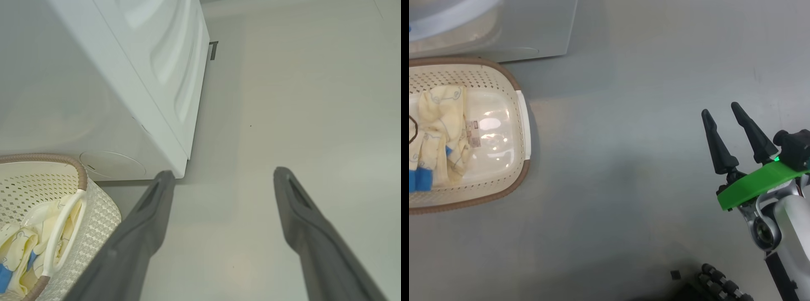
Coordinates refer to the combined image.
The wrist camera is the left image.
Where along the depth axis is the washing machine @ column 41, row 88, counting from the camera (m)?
Looks like 0.296 m.
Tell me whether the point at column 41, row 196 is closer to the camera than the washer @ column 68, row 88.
no
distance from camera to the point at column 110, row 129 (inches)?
Roughly 14.0 in.
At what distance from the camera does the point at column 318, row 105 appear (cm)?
That's 50.3 cm.
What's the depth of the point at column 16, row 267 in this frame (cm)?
Maybe 44.8 cm.
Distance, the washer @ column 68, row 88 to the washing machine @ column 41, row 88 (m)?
They're about 0.032 m apart.
